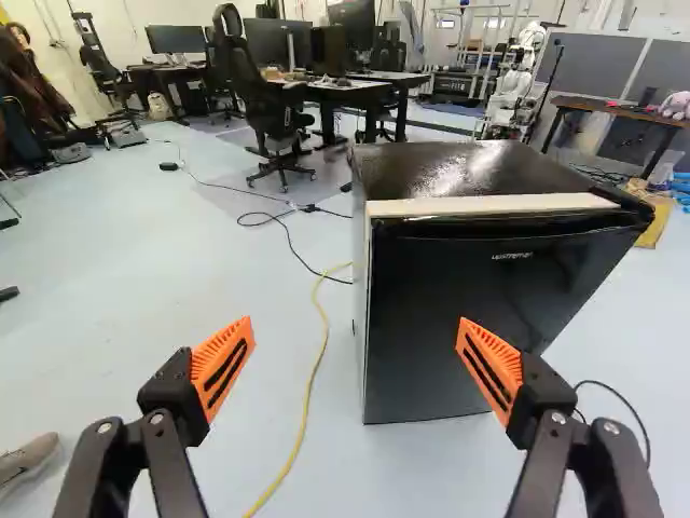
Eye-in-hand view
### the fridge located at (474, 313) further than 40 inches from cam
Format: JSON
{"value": false}

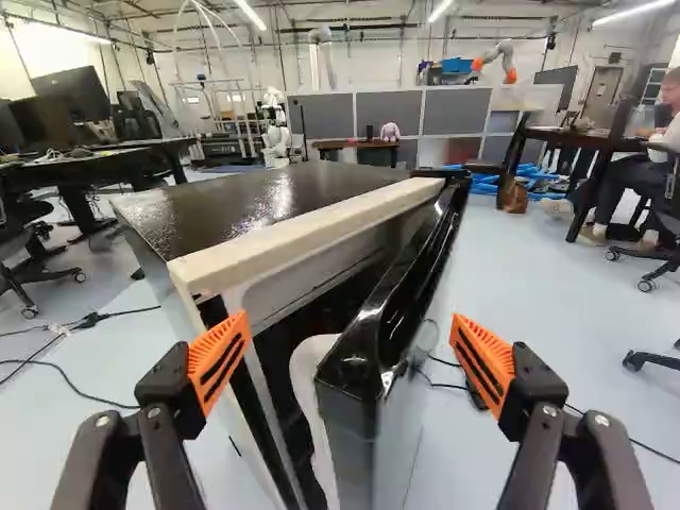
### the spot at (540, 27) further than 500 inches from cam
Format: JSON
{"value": false}

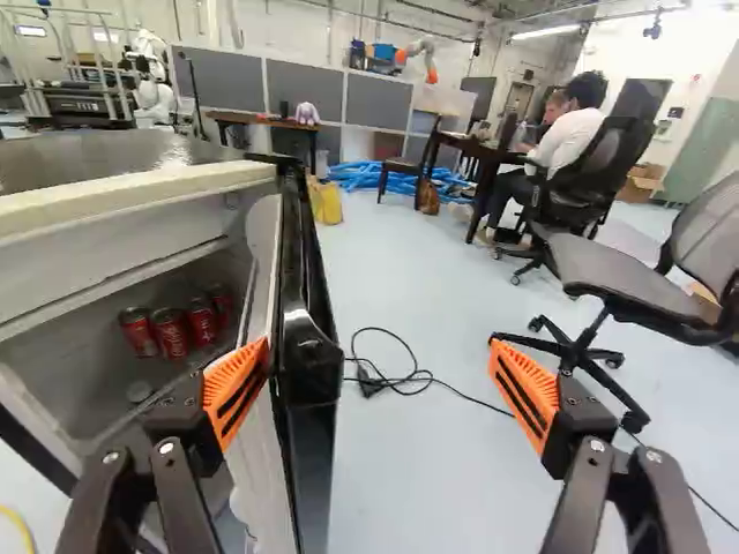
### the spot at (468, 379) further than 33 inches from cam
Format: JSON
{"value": true}

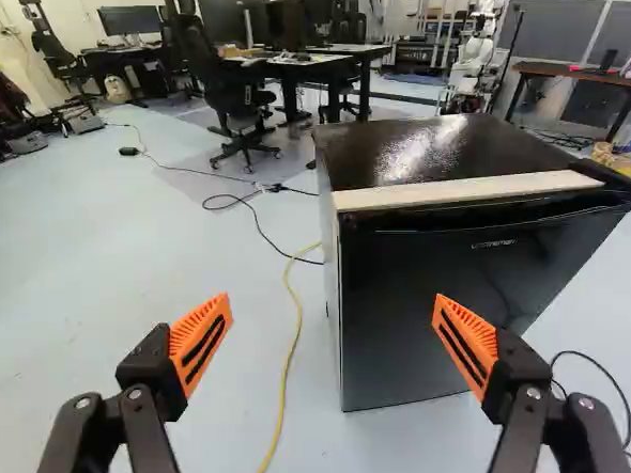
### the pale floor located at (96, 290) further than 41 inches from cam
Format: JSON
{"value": true}

